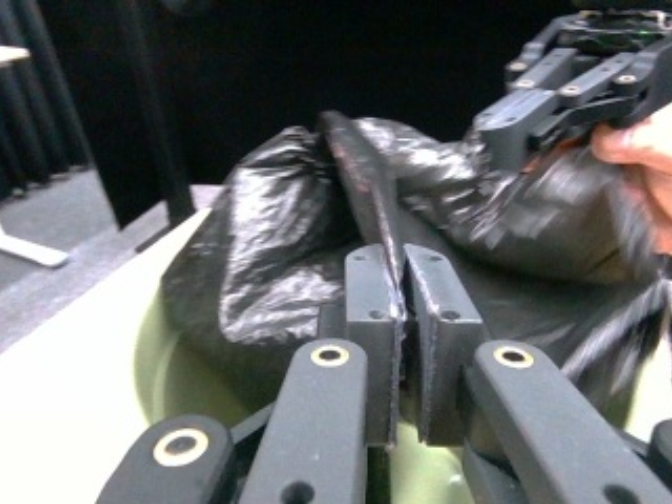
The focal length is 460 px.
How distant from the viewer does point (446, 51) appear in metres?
1.135

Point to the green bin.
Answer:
(154, 368)

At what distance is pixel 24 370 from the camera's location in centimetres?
43.7

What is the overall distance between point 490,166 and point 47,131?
258.8 centimetres

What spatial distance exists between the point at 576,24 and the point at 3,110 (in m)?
2.493

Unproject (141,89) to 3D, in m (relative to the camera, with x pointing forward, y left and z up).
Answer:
(1.485, 0.624, 0.524)

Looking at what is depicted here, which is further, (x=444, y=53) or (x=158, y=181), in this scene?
(x=158, y=181)

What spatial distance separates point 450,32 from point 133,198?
1.175m

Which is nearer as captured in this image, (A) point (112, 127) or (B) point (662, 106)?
(B) point (662, 106)

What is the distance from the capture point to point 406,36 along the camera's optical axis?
115.8 centimetres

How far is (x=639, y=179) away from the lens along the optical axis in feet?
0.790

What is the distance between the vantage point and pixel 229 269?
178 mm

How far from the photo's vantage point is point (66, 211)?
209.1 cm

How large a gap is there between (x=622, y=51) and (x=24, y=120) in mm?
2544

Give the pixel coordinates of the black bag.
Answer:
(328, 211)

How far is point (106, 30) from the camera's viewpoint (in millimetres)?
1360

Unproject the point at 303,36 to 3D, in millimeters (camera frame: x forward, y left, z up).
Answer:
(1276, 90, 602)

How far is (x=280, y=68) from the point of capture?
4.452 ft

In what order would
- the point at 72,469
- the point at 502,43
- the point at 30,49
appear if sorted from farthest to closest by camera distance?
the point at 30,49
the point at 502,43
the point at 72,469
